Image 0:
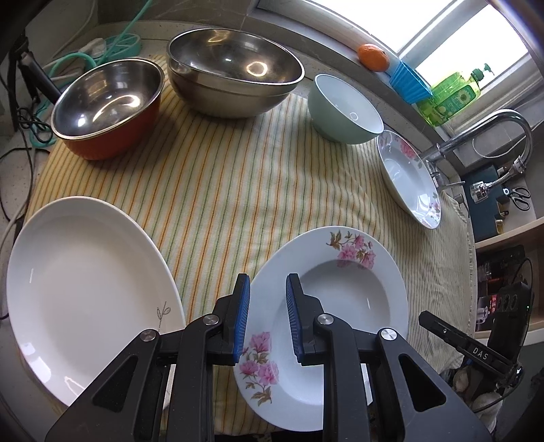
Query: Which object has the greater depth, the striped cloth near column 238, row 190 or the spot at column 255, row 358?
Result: striped cloth near column 238, row 190
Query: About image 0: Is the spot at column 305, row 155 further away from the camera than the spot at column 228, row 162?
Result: Yes.
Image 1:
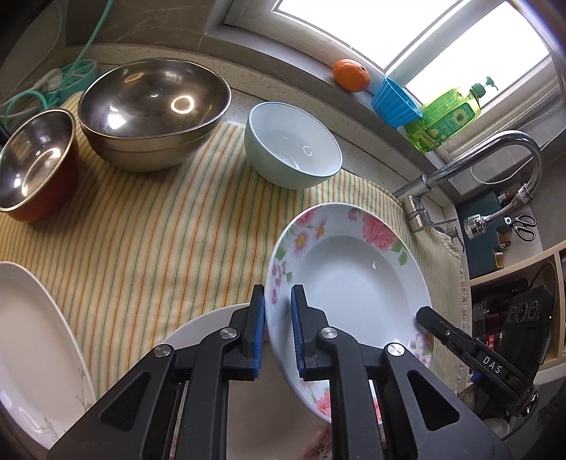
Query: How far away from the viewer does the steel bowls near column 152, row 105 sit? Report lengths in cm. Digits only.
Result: 16.8
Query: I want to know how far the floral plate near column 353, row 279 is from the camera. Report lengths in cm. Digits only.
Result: 17.8
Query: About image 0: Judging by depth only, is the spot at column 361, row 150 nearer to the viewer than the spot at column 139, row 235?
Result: No.
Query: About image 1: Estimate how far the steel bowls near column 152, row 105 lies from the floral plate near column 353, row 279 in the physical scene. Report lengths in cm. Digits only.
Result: 26.2
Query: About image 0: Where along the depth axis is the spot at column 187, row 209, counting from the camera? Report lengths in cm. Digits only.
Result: 16.7
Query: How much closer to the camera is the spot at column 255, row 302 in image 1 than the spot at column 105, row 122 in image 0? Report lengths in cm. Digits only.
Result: 4.5
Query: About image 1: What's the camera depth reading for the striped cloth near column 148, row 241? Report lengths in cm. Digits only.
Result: 16.2
